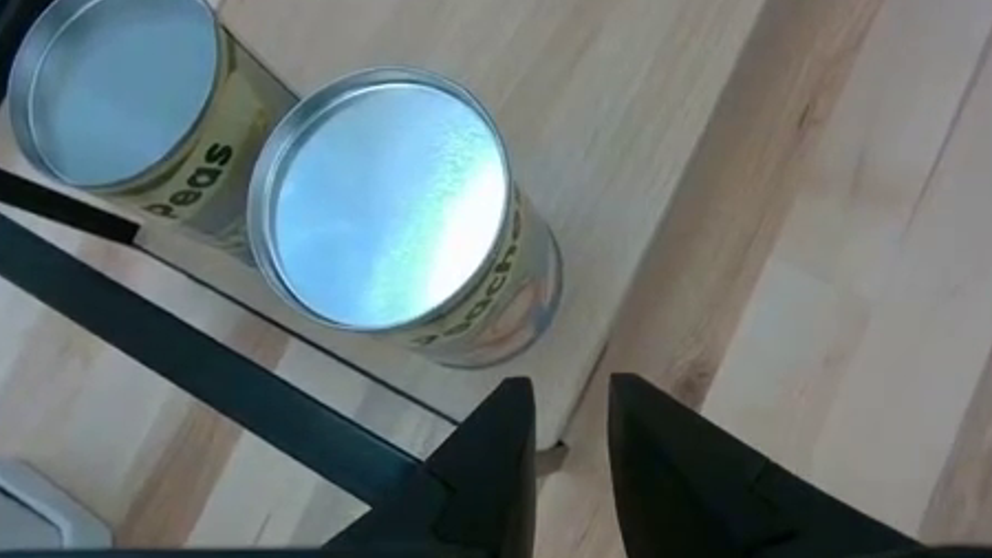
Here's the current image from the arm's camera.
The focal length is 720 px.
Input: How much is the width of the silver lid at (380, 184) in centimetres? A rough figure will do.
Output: Something like 7 cm.
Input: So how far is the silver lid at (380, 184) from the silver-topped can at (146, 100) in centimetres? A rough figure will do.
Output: Approximately 8 cm.
